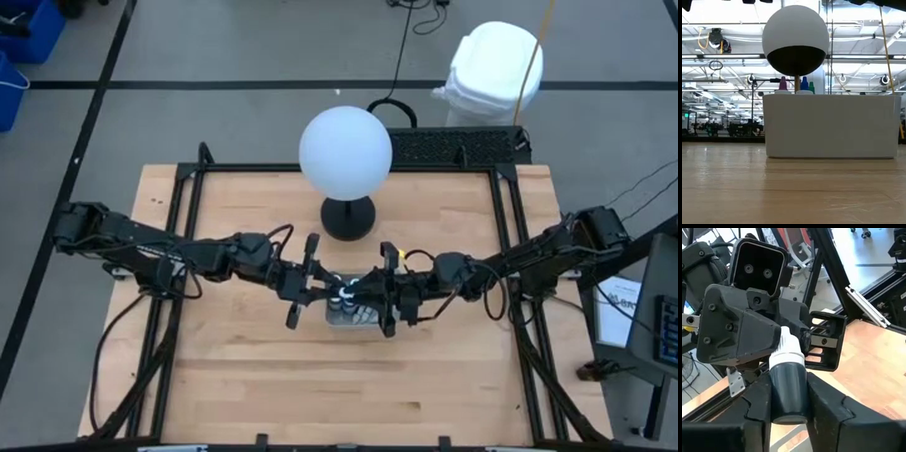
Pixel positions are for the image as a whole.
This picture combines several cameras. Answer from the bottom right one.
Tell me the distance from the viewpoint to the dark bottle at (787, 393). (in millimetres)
The dark bottle at (787, 393) sits about 85 millimetres away.

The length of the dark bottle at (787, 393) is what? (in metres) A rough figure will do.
close to 0.05 metres

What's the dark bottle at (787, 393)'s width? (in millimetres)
About 16 millimetres across.

